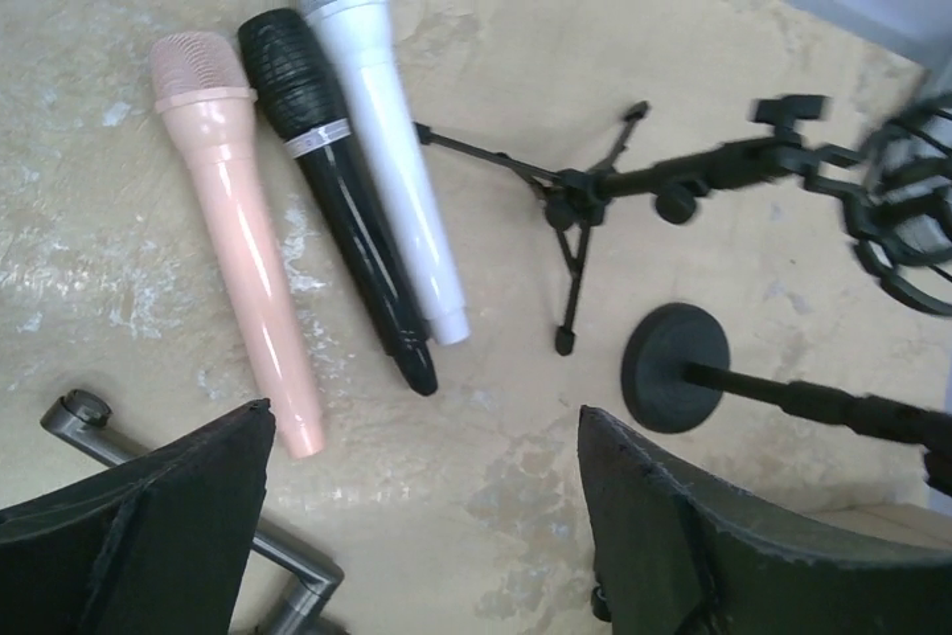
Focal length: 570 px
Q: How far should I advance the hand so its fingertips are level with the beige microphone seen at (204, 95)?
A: approx. 18.4 cm
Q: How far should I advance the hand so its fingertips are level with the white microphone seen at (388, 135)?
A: approx. 21.6 cm
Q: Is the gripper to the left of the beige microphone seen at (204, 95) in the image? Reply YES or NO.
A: NO
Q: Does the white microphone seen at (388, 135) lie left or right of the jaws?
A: left
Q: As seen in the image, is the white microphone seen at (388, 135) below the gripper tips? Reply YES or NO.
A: NO
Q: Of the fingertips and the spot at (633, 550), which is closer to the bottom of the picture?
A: the spot at (633, 550)
